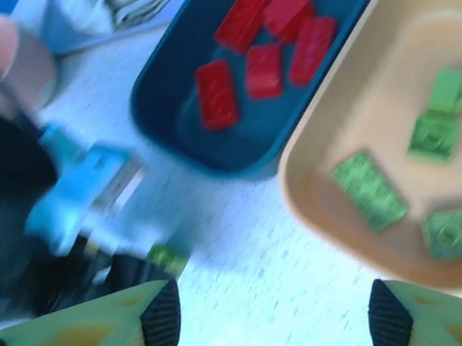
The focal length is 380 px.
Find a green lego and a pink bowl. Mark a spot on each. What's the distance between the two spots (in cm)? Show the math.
Green lego: pixel (358, 175), depth ≈ 31.7 cm
Pink bowl: pixel (21, 63), depth ≈ 42.6 cm
Offset across the image ≈ 37.3 cm
Depth offset = 42.6 - 31.7 = 10.9 cm
Distance = sqrt(offset across the image^2 + depth offset^2) = sqrt(37.3^2 + 10.9^2) = 38.9 cm
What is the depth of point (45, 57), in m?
0.462
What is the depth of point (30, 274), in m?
0.215
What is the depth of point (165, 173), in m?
0.397
